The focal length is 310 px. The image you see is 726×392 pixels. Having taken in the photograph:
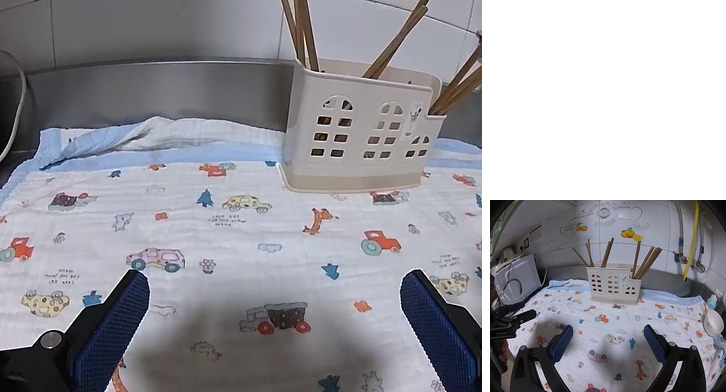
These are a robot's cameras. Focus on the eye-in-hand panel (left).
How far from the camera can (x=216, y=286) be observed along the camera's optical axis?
250mm

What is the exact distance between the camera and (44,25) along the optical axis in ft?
1.089

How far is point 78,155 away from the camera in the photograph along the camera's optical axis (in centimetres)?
38.5

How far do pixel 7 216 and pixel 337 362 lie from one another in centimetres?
36.5

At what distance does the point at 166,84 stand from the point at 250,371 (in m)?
0.347

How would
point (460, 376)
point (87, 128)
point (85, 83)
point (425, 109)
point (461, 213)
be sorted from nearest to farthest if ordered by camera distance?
1. point (460, 376)
2. point (425, 109)
3. point (461, 213)
4. point (85, 83)
5. point (87, 128)

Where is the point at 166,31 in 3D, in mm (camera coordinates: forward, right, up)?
(369, -105, 217)

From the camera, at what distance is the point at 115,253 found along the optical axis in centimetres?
26.9

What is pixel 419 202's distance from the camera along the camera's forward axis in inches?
13.68

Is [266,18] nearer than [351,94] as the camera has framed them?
No

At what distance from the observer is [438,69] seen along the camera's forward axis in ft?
1.399

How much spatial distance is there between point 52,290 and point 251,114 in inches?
12.94

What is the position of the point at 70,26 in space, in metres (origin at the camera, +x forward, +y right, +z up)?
(0.342, -0.244, 0.228)

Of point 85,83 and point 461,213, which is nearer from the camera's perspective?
point 461,213

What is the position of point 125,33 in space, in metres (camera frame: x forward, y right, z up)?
(0.362, -0.162, 0.216)

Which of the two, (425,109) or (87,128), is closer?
(425,109)

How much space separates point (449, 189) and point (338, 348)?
0.304 m

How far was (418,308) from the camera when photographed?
0.089m

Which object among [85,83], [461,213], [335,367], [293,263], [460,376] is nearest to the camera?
[460,376]

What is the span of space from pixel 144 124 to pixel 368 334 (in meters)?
0.358

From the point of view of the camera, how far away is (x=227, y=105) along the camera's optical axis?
415 millimetres

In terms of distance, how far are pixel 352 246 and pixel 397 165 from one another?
0.426ft

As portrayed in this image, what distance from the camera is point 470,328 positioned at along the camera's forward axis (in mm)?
65
